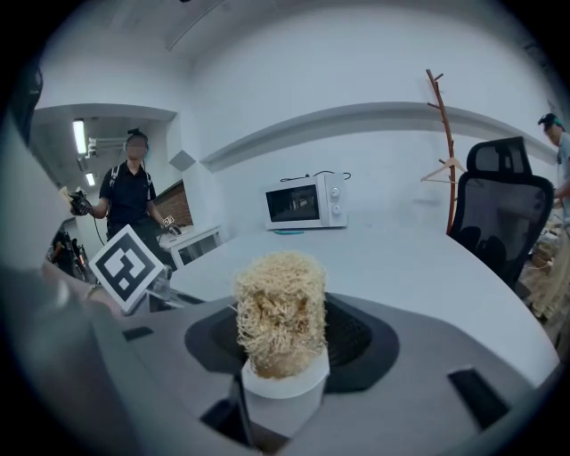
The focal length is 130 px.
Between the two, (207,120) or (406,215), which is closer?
(406,215)

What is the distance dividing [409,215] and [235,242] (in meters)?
1.226

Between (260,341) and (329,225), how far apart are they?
22.69 inches

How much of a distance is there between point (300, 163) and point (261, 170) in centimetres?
37.8

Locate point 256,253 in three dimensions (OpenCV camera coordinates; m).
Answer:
(-0.115, 0.103, 0.506)

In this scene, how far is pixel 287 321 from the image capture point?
7.6 cm

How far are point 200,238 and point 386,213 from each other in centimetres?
155.4

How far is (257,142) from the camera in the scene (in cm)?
111.5

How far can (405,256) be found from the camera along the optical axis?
0.297m

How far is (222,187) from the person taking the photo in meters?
1.429

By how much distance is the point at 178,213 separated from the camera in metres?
2.002

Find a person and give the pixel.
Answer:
(132, 191)

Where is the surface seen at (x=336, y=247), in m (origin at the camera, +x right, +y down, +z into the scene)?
(0.168, 0.070, 0.440)

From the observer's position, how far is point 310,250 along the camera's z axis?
1.488 ft

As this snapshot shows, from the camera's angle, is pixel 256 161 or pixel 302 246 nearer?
pixel 302 246

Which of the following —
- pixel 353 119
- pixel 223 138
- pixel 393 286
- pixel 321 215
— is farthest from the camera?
pixel 223 138

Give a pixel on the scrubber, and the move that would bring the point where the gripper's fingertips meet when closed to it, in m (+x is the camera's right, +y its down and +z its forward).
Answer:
[280,313], offset (0.003, 0.002, -0.029)

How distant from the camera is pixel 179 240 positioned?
910mm

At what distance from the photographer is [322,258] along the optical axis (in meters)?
0.389
